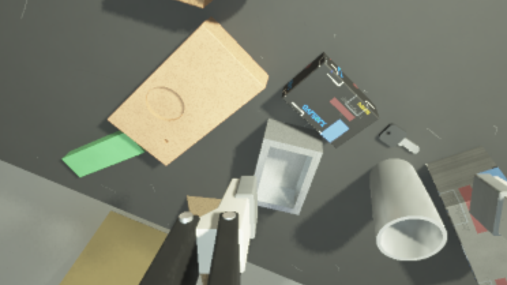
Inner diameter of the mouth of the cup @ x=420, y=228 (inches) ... 2 in
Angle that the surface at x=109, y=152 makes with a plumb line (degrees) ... 90 deg
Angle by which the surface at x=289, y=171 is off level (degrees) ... 0 deg
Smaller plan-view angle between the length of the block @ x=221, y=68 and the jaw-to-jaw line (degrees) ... 42 deg
